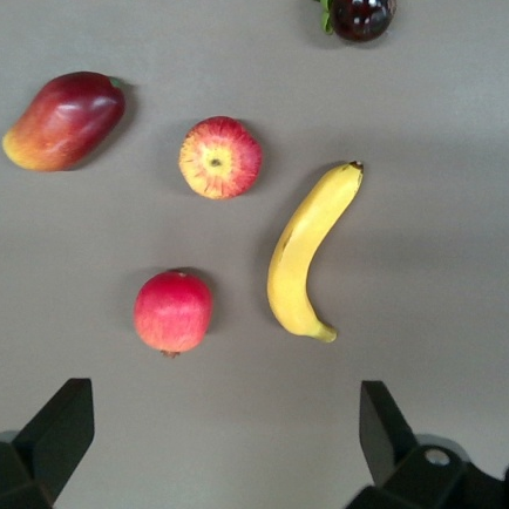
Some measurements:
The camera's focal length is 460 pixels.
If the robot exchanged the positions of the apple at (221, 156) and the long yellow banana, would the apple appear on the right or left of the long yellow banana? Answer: Right
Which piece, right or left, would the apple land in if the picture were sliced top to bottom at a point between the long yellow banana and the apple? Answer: Left
